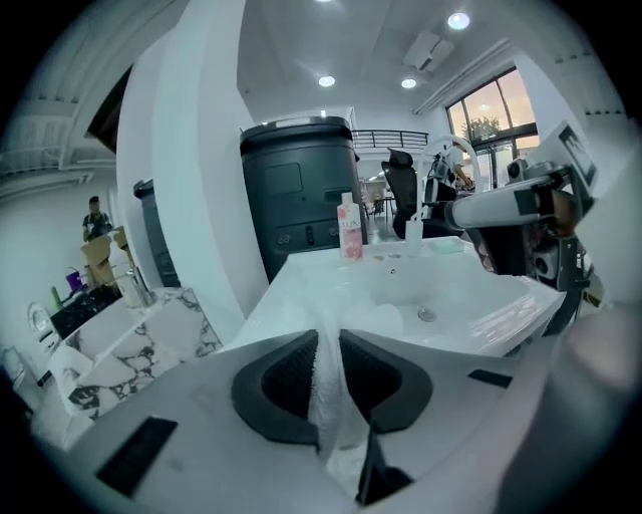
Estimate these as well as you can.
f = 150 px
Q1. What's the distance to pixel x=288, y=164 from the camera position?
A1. 560 millimetres

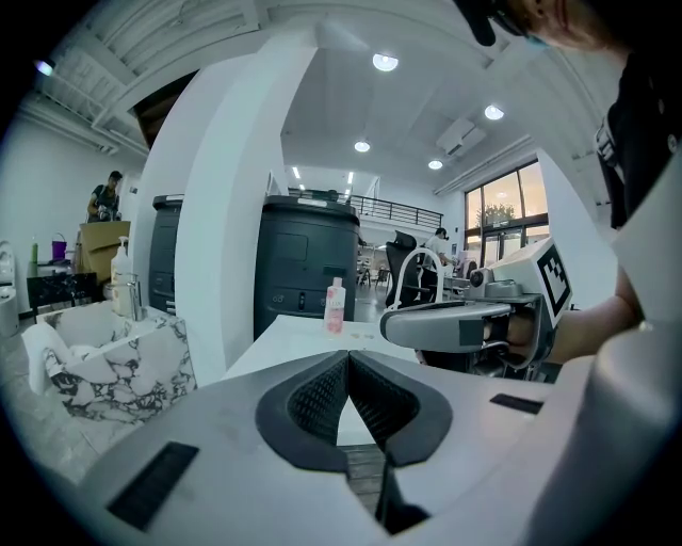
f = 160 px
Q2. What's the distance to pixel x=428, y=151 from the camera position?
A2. 4565 millimetres

